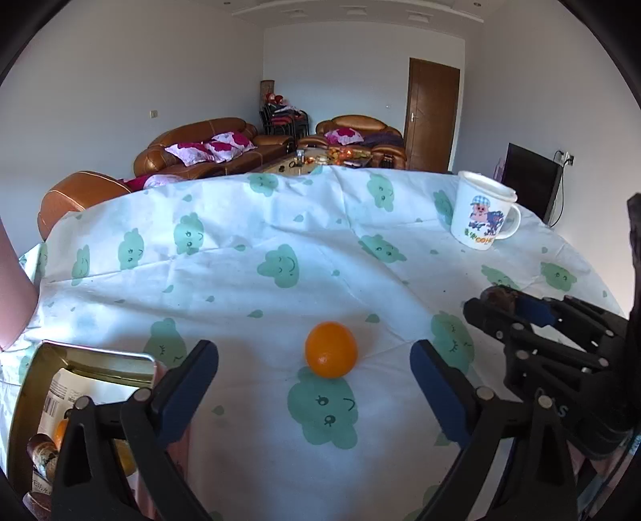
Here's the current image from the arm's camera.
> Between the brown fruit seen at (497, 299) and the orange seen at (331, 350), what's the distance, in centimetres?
11.9 centimetres.
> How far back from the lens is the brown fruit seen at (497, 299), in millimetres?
131 millimetres.
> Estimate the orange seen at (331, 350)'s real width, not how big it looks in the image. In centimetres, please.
3.5 centimetres.
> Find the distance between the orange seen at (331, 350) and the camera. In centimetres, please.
15.0 centimetres.
